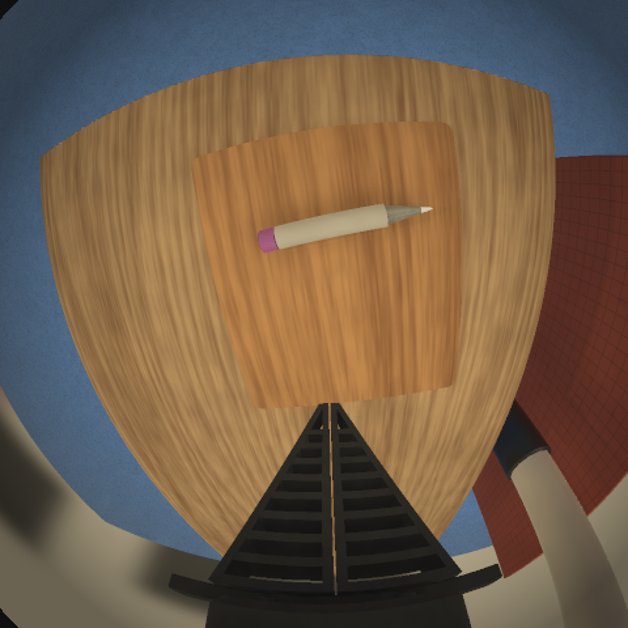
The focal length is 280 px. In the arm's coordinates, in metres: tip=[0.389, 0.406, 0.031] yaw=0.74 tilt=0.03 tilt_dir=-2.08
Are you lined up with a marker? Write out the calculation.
Marker: at (334, 225)
Spot straight below the gripper: (331, 321)
Error right in the image ≈ 0.003 m
Error up in the image ≈ 0.086 m
Image right, in the arm's axes = (cos(yaw), sin(yaw)) = (cos(0.74), sin(0.74)) = (0.738, 0.674)
Image up, in the arm's axes = (-sin(yaw), cos(yaw)) = (-0.674, 0.738)
Move = error right · image right + error up · image up = 0.003 · (0.738, 0.674) + 0.086 · (-0.674, 0.738) = (-0.056, 0.065) m
Goal = tip + move = (0.389, 0.406) + (-0.056, 0.065) = (0.333, 0.471) m
Distance to move = √((-0.056)² + 0.065²) = 0.086 m
Lined up (within 0.02 m)? 0.086 ≥ 0.02, so no
